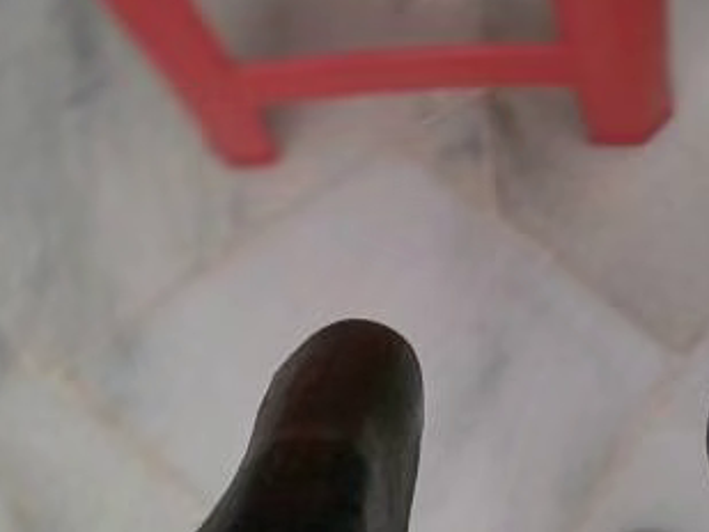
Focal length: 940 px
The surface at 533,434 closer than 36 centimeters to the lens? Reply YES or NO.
NO
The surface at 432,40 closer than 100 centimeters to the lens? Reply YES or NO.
YES
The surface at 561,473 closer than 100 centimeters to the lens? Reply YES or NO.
YES
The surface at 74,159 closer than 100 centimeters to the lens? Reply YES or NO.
YES
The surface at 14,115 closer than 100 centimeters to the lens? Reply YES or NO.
YES
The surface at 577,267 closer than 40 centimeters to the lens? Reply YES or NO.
NO
